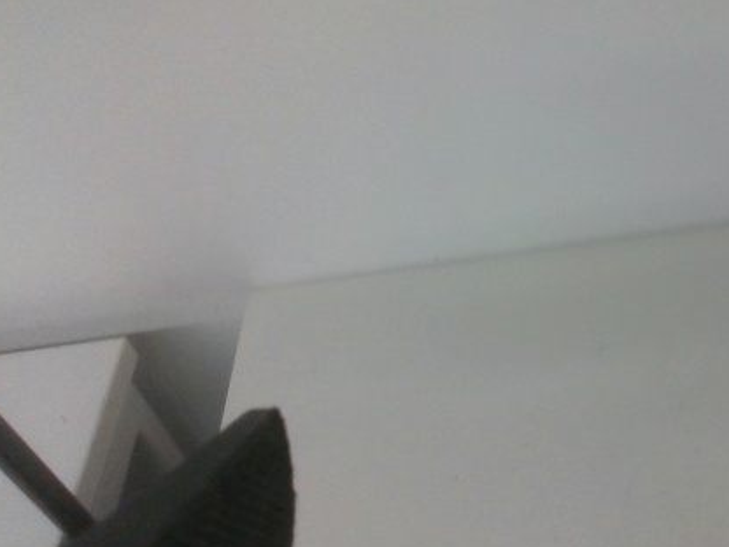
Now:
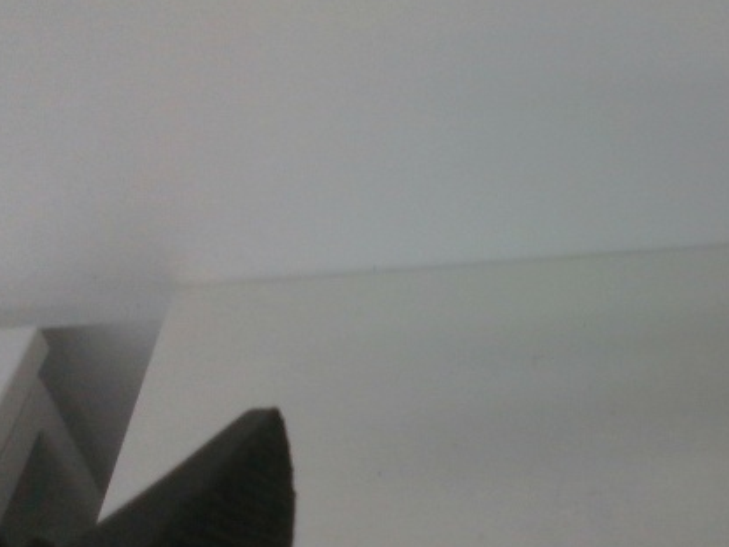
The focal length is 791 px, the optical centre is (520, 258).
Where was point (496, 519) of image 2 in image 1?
[572, 517]
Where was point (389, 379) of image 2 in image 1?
[459, 375]
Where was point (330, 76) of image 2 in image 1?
[376, 83]
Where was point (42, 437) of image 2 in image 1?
[141, 437]
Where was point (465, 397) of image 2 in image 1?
[533, 390]
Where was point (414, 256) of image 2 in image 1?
[473, 245]
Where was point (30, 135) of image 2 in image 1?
[97, 164]
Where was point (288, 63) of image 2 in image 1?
[334, 75]
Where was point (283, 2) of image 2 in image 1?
[323, 17]
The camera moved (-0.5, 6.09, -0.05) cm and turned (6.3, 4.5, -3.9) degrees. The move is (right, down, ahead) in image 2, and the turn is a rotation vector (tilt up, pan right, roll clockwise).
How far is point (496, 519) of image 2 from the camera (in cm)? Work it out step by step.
In image 1: (572, 517)
Lens distortion: small
Without the rotation = (572, 517) rotated by (-6.3, -4.5, 3.9) degrees = (489, 618)
Shift in y = 618 - 519 = 99 px
Pixels from centre = 618 - 258 = 360 px
Depth = (focal length * move down - pixels from centre * move ahead) / shift = (791 * 6.09 - 360 * (-0.05)) / 99 = (4817.19 - (-18)) / 99 = 4835.19 / 99 = 48.8 cm
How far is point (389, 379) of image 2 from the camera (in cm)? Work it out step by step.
In image 1: (459, 375)
Lens distortion: small
Without the rotation = (459, 375) rotated by (-6.3, -4.5, 3.9) degrees = (383, 461)
Shift in y = 461 - 379 = 82 px
Pixels from centre = 461 - 258 = 203 px
Depth = (focal length * move down - pixels from centre * move ahead) / shift = (791 * 6.09 - 203 * (-0.05)) / 82 = (4817.19 - (-10.15)) / 82 = 4827.34 / 82 = 58.9 cm
